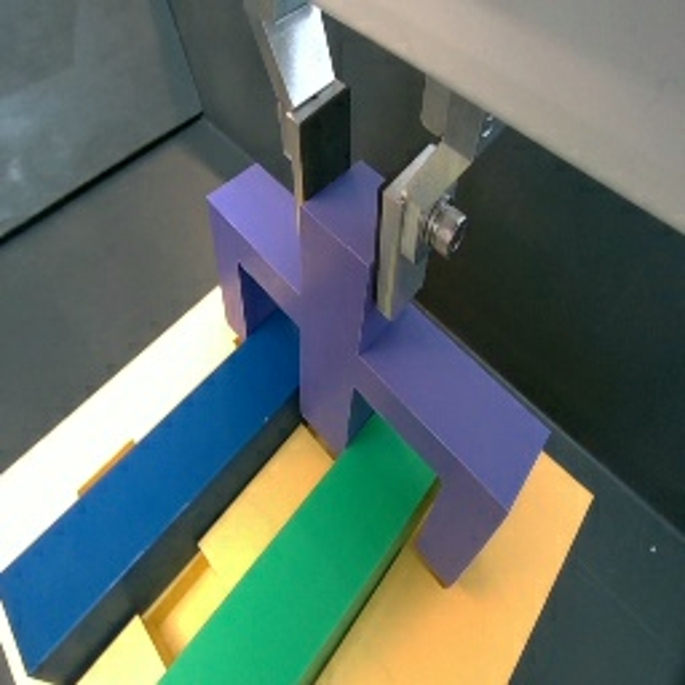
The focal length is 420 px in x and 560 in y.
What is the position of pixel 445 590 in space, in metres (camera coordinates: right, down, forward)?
(0.051, 0.086, 0.191)

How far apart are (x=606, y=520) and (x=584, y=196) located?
0.150m

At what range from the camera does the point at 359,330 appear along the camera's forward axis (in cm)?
14.9

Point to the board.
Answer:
(108, 442)

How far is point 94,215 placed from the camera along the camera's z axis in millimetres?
397

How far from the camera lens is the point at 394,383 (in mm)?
153

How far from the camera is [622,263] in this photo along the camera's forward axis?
0.234 m

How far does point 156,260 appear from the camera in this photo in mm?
367

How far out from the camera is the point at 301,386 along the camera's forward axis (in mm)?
208

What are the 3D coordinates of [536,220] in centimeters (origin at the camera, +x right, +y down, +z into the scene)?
(12.6, -5.7, 25.9)

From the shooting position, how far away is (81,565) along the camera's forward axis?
171mm

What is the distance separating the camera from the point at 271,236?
0.186 m

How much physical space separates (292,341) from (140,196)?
0.272 meters

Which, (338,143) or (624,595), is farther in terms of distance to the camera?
(624,595)

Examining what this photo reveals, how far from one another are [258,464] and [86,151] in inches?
13.47

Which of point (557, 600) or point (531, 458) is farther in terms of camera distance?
point (557, 600)

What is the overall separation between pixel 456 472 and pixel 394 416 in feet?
0.088

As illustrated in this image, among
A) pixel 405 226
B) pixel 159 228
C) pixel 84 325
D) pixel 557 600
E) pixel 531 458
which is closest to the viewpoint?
pixel 405 226
